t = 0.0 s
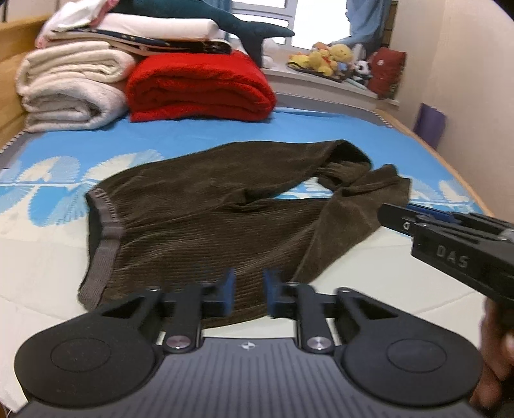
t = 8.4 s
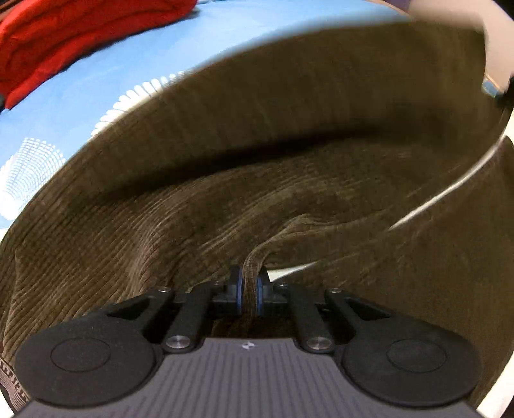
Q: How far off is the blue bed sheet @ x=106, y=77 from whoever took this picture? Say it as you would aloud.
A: three hundred twenty-nine millimetres
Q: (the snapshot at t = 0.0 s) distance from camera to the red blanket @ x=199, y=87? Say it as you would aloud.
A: seven hundred sixty-three millimetres
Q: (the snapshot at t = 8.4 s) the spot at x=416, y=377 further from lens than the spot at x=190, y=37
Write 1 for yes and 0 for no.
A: 0
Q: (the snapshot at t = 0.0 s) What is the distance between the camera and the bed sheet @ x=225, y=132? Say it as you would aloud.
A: eight hundred twenty-seven millimetres
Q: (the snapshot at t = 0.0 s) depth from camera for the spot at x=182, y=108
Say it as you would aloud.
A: eight hundred thirty-one millimetres
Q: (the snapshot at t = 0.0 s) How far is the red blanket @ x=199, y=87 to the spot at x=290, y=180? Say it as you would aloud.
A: four hundred ninety millimetres
